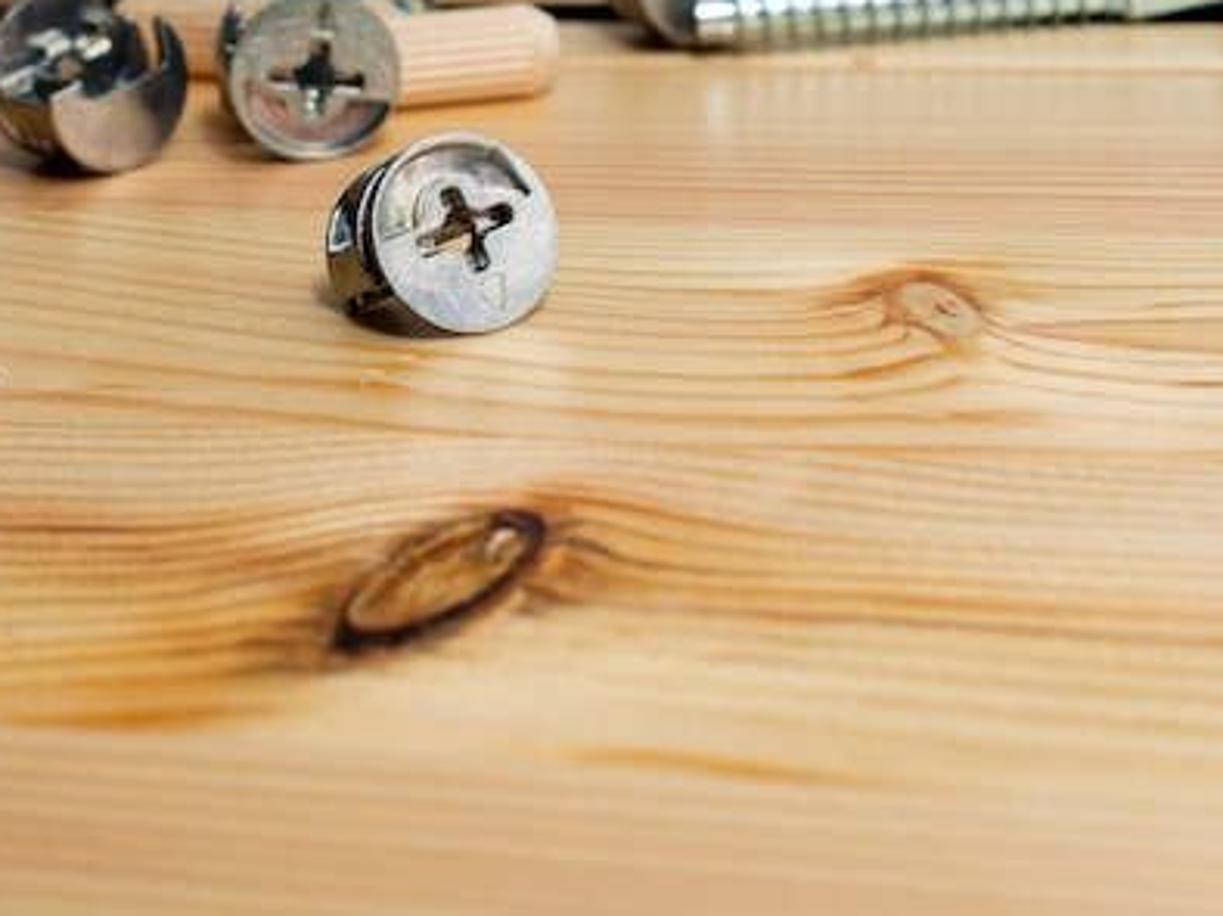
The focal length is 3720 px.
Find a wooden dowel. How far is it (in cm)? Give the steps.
Position in the image: (420, 41)
Edges: (116, 7), (554, 63)
Apparent size = sqrt((554 - 116)^2 + (63 - 7)^2) = 442 px
Actual size: about 3.6 cm
Depth = focal length * actual size / apparent size = 3720 * 3.6 / 442 = 30.3 cm
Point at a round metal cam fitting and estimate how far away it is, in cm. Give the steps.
Position in the image: (445, 237)
Edges: (327, 240), (557, 234)
Apparent size = sqrt((557 - 327)^2 + (240 - 234)^2) = 230 px
Actual size: about 1.6 cm
Depth = focal length * actual size / apparent size = 3720 * 1.6 / 230 = 25.9 cm
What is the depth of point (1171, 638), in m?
0.213
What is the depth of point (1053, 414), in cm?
23.7
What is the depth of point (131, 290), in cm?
26.5
